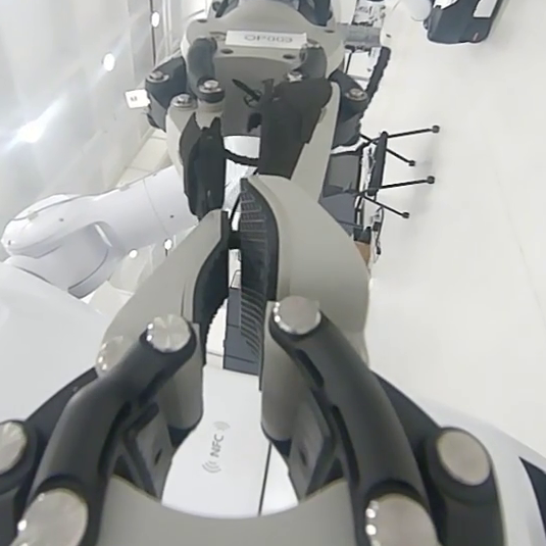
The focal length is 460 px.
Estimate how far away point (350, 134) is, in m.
0.187
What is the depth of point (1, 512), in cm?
6.3
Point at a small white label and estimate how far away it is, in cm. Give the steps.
Location: (280, 41)
Opposite edges: (225, 38), (306, 42)
Apparent size = √((306 − 225)² + (42 − 38)²) = 81 px
Real size ≈ 3.5 cm
Distance from the camera = focal length × real size ÷ apparent size = 460 × 3.5 ÷ 81 = 19.9 cm
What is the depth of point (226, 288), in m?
0.112
